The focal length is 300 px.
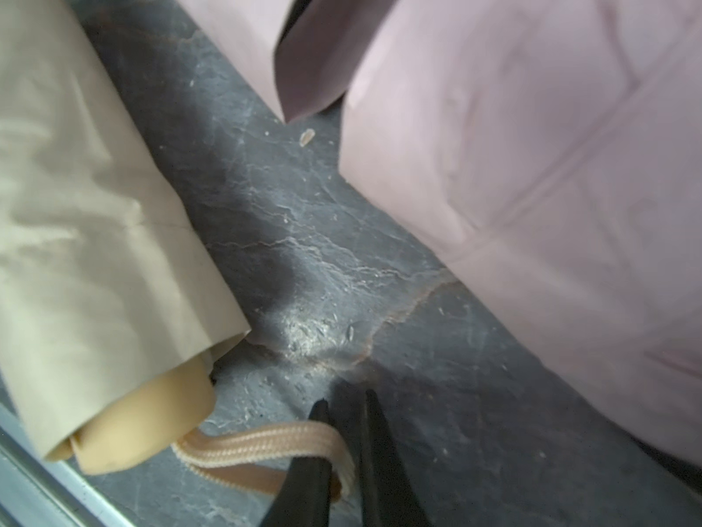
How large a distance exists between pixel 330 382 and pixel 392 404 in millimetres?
22

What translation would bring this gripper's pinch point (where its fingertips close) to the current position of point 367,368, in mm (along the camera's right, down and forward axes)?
(8, -16, 3)

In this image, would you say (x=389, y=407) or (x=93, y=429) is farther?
(x=389, y=407)

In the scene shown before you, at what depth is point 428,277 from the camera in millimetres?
95

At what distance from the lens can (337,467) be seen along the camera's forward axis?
0.262ft

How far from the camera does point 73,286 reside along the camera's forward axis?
0.231 feet

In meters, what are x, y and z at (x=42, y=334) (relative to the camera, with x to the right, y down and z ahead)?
(-0.073, 0.016, 0.068)

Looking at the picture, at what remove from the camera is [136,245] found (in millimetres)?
78

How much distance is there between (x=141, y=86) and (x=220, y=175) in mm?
50

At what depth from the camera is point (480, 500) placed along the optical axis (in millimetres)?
94

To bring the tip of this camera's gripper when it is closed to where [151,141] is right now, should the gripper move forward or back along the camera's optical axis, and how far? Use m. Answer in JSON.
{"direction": "forward", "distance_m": 0.018}

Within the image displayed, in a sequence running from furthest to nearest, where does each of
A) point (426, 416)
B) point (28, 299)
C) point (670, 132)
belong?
point (426, 416), point (28, 299), point (670, 132)

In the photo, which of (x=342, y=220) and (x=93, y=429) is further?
(x=342, y=220)

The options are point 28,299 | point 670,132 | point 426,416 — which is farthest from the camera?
point 426,416

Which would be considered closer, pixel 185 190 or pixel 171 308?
pixel 171 308

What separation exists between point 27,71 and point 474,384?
155 millimetres

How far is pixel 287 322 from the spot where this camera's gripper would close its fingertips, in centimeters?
3.7

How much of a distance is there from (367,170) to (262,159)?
0.185 ft

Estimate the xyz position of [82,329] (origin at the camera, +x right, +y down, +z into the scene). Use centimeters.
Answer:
(-6.4, 1.5, 6.9)

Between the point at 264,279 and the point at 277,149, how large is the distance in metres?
0.044

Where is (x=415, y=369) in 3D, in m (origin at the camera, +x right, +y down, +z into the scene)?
(0.021, 0.032, 0.097)

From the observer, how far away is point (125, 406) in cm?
7.1

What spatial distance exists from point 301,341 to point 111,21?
0.476 ft

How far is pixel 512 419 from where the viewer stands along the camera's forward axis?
0.091 meters

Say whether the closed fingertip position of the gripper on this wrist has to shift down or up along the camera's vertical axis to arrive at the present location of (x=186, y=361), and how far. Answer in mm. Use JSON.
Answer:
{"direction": "up", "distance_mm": 25}

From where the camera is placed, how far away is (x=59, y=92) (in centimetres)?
8.1

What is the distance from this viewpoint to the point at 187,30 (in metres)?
0.110
